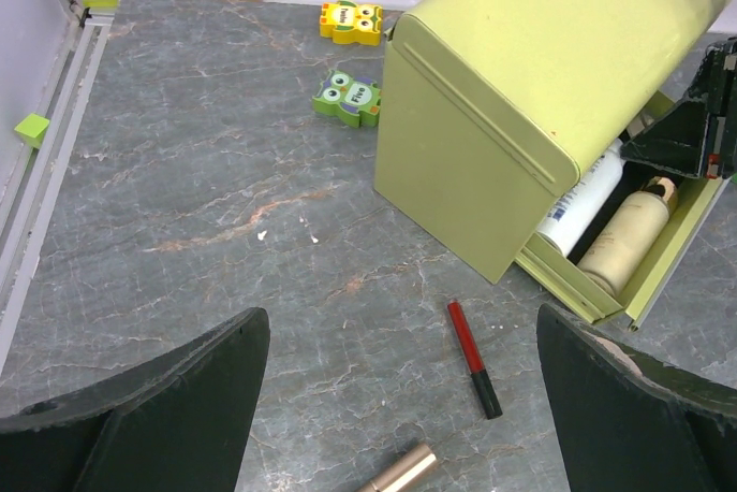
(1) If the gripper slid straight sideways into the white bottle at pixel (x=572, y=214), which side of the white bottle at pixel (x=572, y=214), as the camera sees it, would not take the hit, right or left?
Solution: right
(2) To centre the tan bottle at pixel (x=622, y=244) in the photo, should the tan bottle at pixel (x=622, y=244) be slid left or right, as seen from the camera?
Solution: left
